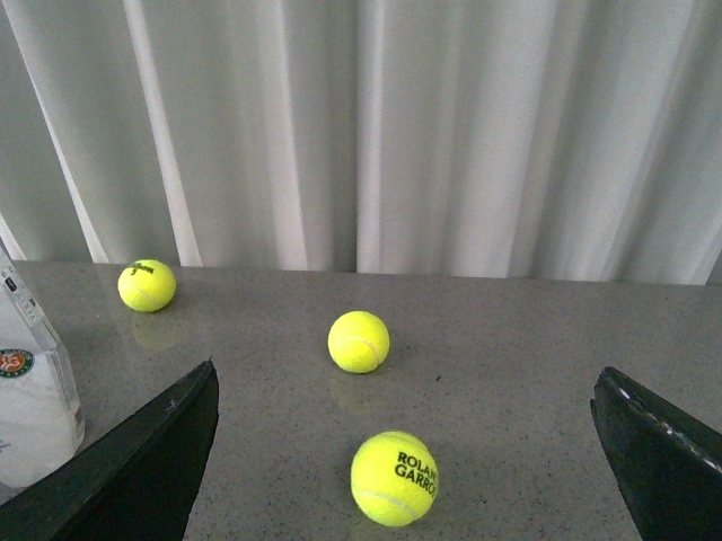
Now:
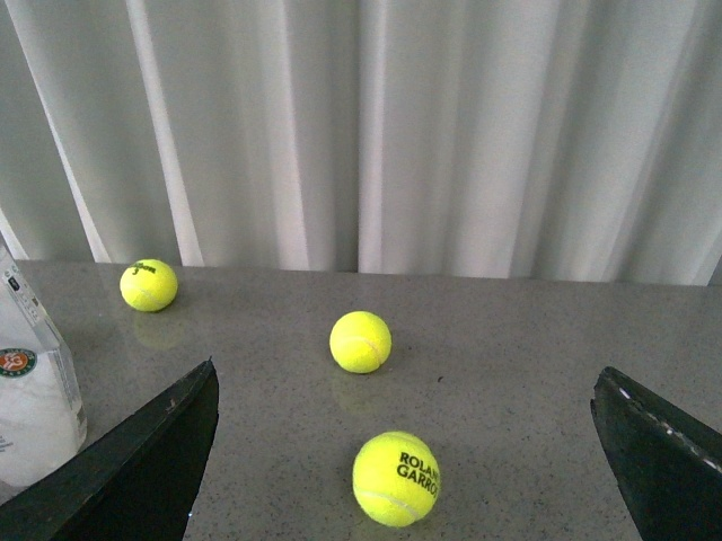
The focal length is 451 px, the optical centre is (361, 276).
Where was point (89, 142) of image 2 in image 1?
[87, 142]
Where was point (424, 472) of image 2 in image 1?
[422, 472]
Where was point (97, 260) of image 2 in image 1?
[95, 261]
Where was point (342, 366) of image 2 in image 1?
[340, 366]
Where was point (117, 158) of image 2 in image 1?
[115, 158]
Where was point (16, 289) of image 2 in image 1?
[13, 289]
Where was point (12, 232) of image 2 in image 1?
[10, 233]
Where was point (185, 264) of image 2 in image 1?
[183, 264]
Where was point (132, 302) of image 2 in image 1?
[130, 303]
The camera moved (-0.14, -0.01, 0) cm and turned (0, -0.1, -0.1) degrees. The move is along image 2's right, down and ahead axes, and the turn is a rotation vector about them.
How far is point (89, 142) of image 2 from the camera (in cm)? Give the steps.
Same point in image 1: (87, 142)
Lens distortion: small
Without the rotation = (87, 142) rotated by (0, 0.1, 0.1) degrees = (88, 142)
Disparity in x = 88 - 89 = -1 px, too small to triangulate
Depth ≈ 60.7 cm
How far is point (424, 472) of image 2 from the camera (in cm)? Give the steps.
Same point in image 1: (422, 472)
Lens distortion: small
Without the rotation = (422, 472) rotated by (0, 0.1, 0.1) degrees = (422, 472)
Disparity in x = 422 - 424 = -2 px, too small to triangulate
Depth ≈ 32.9 cm
